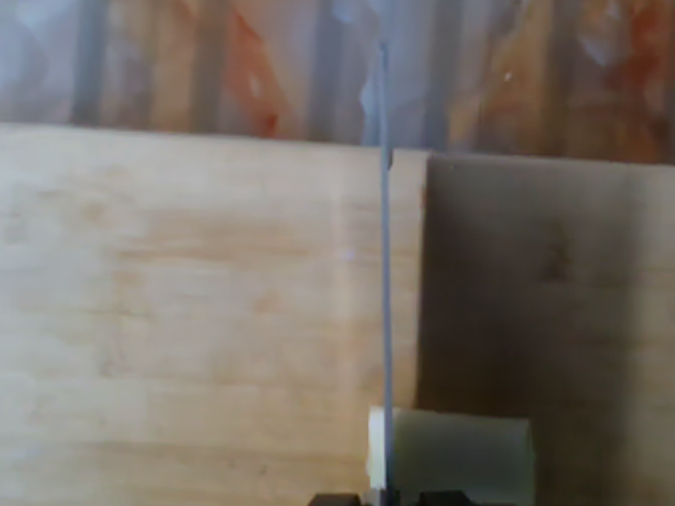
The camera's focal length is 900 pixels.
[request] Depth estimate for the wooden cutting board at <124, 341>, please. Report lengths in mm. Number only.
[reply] 294
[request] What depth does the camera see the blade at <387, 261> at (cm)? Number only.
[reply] 28.5
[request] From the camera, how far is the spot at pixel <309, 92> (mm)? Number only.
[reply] 307
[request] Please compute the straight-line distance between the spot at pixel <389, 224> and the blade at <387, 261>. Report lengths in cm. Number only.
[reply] 1.2
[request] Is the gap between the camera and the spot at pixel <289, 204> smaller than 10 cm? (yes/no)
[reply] no
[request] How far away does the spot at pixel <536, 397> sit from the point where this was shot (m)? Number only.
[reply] 0.283
